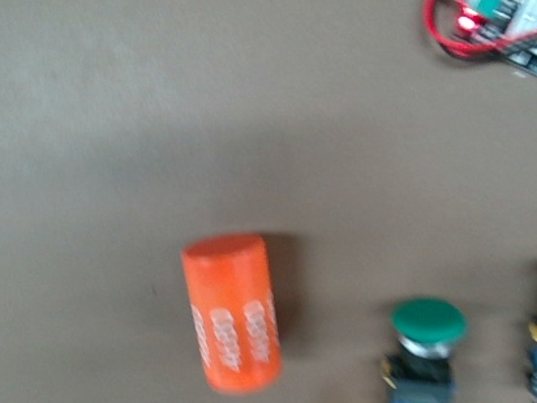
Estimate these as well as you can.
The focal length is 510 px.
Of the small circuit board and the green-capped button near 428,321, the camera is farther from the green-capped button.
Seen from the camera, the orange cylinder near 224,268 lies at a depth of 26.0 centimeters.
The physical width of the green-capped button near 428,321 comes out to 3.8 centimeters.
